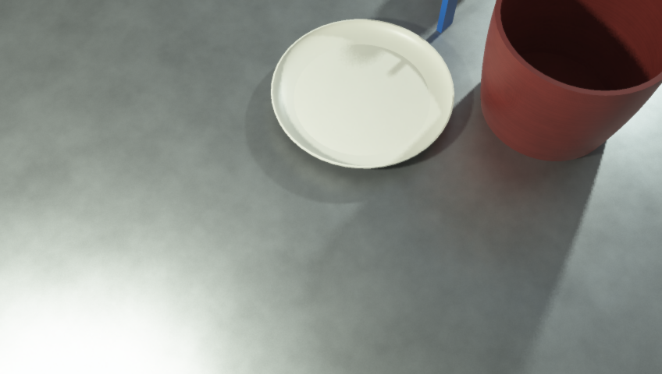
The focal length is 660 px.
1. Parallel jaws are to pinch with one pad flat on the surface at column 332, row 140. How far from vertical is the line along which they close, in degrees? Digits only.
0
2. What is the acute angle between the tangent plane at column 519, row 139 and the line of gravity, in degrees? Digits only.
9
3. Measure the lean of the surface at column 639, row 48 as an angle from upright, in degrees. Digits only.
5
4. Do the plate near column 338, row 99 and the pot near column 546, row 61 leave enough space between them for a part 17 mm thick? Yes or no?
yes
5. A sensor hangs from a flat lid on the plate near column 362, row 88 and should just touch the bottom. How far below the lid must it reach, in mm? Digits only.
16
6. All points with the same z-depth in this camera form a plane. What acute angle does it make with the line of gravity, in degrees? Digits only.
62
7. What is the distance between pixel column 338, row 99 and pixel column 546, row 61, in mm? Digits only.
232
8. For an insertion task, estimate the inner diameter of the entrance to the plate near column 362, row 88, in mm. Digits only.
187
